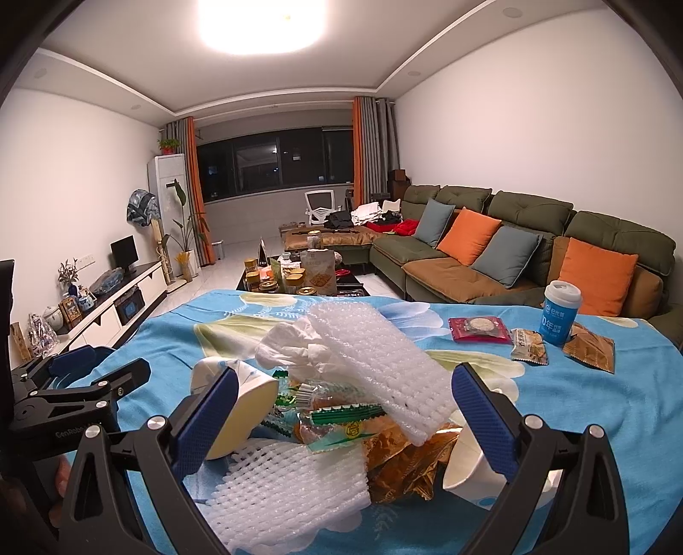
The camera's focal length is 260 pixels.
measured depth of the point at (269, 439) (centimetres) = 18
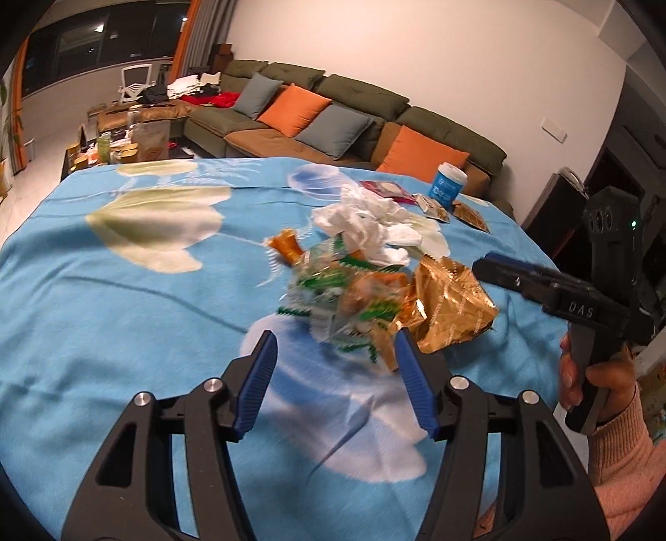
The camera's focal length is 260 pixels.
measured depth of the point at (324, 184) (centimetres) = 35
